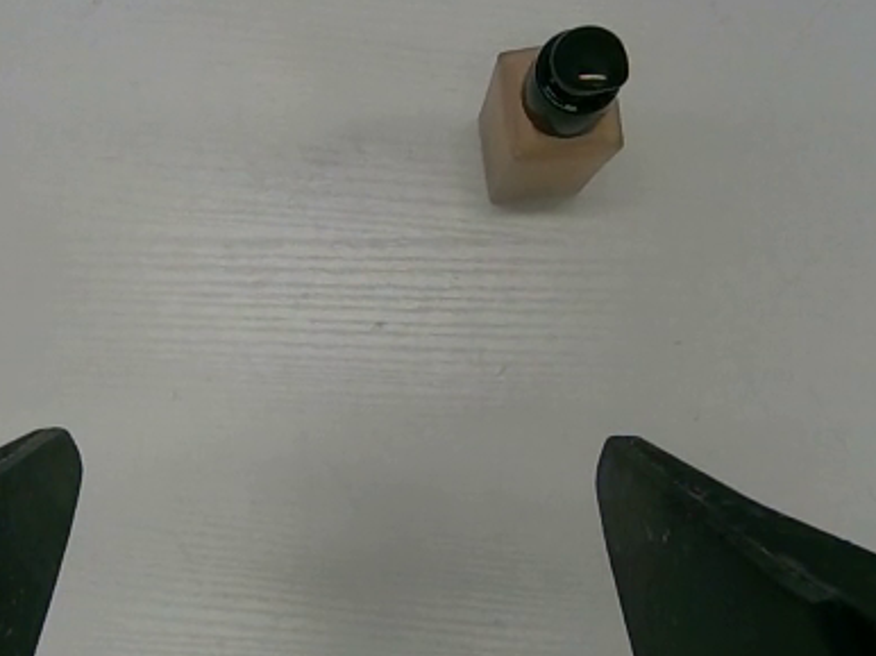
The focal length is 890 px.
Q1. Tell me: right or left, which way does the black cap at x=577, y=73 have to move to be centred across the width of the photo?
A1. left

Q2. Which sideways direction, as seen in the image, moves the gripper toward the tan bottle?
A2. right

